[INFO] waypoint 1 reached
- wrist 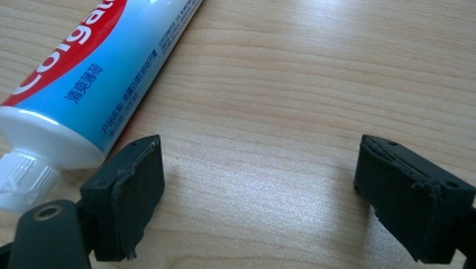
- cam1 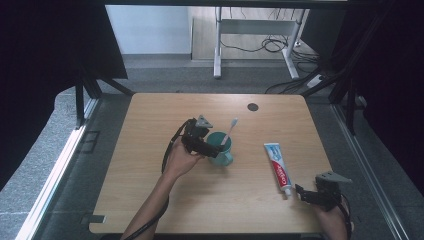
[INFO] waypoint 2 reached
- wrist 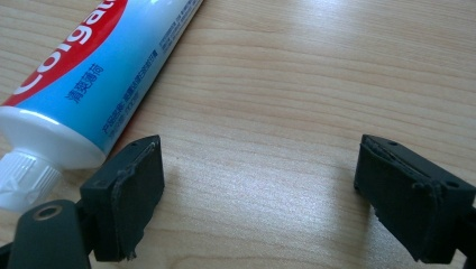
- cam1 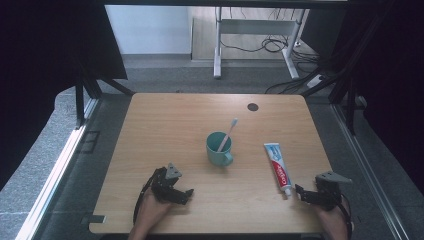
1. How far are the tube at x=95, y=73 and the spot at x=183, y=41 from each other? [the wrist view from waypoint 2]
~6.7cm
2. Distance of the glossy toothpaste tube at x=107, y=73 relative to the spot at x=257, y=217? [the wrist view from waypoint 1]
~8.3cm
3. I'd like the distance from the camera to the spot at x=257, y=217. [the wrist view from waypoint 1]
~10.0cm
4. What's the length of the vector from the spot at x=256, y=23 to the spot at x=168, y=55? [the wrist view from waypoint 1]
~5.8cm
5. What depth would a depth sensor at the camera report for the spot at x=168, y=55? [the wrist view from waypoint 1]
~14.1cm
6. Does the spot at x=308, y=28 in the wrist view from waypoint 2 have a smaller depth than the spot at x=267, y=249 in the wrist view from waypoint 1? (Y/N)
N
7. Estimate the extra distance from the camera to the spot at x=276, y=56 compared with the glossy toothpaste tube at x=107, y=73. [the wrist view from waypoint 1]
~4.5cm
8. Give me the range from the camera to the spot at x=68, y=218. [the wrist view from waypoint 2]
~5.4cm
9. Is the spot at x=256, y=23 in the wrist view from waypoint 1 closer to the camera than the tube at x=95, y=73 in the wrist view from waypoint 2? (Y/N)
N
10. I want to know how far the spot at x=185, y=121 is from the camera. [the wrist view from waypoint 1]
~12.0cm
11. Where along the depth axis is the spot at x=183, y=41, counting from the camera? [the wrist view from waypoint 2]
~14.6cm
